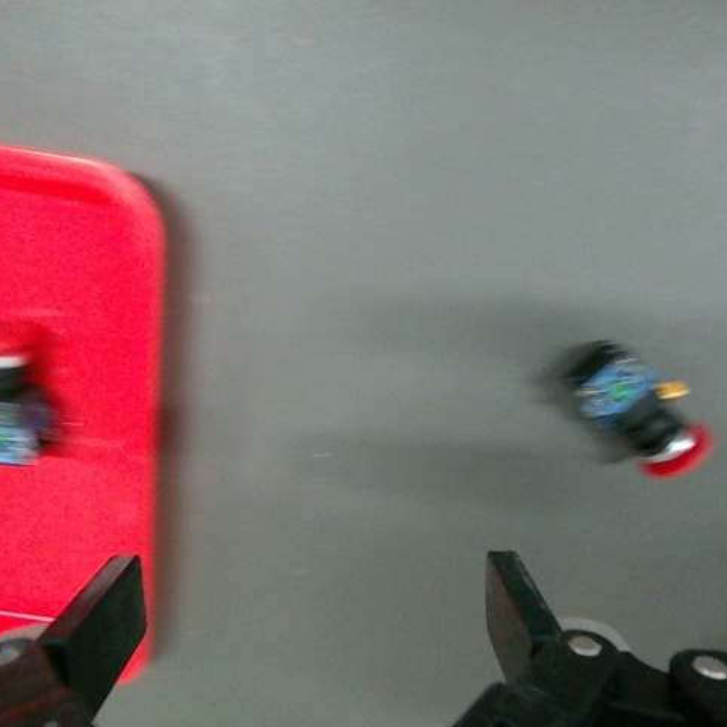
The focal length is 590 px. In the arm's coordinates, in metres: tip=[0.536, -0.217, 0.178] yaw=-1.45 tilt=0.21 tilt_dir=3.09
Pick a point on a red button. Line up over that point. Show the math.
Red button: at (0, 400)
Spot straight below the gripper: (347, 385)
Error right in the picture ≈ -0.186 m
Error up in the picture ≈ 0.004 m
Picture right, in the arm's axes = (cos(yaw), sin(yaw)) = (cos(-1.45), sin(-1.45)) = (0.121, -0.993)
Picture up, in the arm's axes = (-sin(yaw), cos(yaw)) = (0.993, 0.121)
Move = error right · picture right + error up · picture up = -0.186 · (0.121, -0.993) + 0.004 · (0.993, 0.121) = (-0.019, 0.185) m
Goal = tip + move = (0.536, -0.217) + (-0.019, 0.185) = (0.517, -0.032) m
Distance to move = √((-0.019)² + 0.185²) = 0.186 m
Lined up already (within 0.02 m)? 0.186 ≥ 0.02, so no
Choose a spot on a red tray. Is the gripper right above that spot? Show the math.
Red tray: at (91, 303)
Spot straight below the gripper: (347, 385)
Error right in the picture ≈ -0.141 m
Error up in the picture ≈ 0.051 m
Picture right, in the arm's axes = (cos(yaw), sin(yaw)) = (cos(-1.45), sin(-1.45)) = (0.121, -0.993)
Picture up, in the arm's axes = (-sin(yaw), cos(yaw)) = (0.993, 0.121)
Move = error right · picture right + error up · picture up = -0.141 · (0.121, -0.993) + 0.051 · (0.993, 0.121) = (0.034, 0.146) m
Goal = tip + move = (0.536, -0.217) + (0.034, 0.146) = (0.570, -0.071) m
Distance to move = √(0.034² + 0.146²) = 0.150 m
Lined up (within 0.02 m)? 0.150 ≥ 0.02, so no
